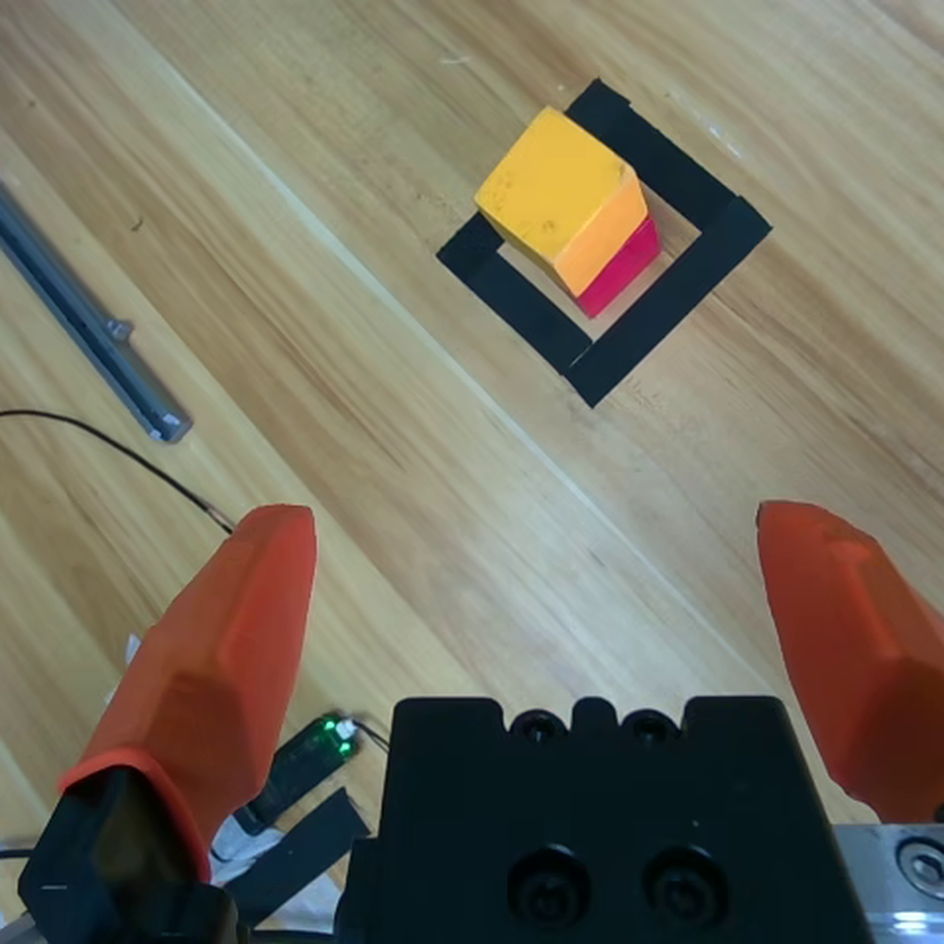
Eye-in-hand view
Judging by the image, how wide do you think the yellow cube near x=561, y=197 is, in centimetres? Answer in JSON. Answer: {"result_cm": 5}
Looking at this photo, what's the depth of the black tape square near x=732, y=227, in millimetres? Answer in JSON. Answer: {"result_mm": 314}
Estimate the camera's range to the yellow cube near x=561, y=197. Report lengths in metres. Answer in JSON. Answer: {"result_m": 0.25}
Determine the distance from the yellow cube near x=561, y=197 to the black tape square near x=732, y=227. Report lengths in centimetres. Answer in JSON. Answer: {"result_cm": 10}
